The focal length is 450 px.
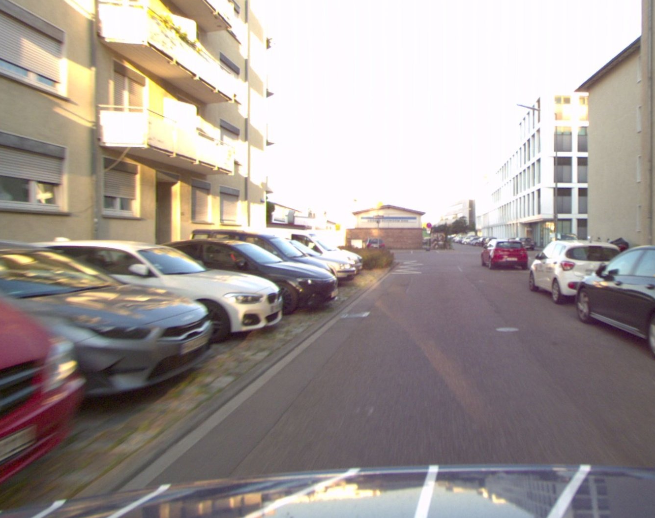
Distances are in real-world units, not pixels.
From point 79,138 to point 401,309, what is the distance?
9220 millimetres

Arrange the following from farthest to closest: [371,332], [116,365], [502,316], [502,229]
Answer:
1. [502,229]
2. [502,316]
3. [371,332]
4. [116,365]

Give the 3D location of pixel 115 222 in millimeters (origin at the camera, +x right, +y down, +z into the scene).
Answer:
(-5631, -1042, 14373)

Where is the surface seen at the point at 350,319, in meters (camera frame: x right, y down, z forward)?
(0.60, 1.28, 9.66)

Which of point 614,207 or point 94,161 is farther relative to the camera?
point 614,207

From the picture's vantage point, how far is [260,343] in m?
7.62

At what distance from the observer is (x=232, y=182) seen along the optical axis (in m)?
21.3

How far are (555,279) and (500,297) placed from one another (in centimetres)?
247

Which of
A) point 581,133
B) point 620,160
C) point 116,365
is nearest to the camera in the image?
point 116,365

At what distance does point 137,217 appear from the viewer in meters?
15.3

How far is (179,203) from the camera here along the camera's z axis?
1736cm

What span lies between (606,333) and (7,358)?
6.80m

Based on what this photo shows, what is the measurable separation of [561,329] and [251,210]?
1794 centimetres

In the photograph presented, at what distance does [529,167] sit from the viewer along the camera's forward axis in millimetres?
52090

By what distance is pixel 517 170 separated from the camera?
59.9 metres

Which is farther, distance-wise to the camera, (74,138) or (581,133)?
(581,133)

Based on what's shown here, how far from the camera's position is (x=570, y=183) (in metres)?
44.0

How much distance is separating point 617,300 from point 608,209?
78.0 ft

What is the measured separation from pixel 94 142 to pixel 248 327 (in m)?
8.98

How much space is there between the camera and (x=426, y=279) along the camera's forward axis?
1730 cm

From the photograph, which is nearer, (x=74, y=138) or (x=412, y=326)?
(x=412, y=326)

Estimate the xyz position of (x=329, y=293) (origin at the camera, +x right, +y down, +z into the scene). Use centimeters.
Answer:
(16, 71, 962)

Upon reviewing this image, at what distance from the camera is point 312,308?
937 centimetres
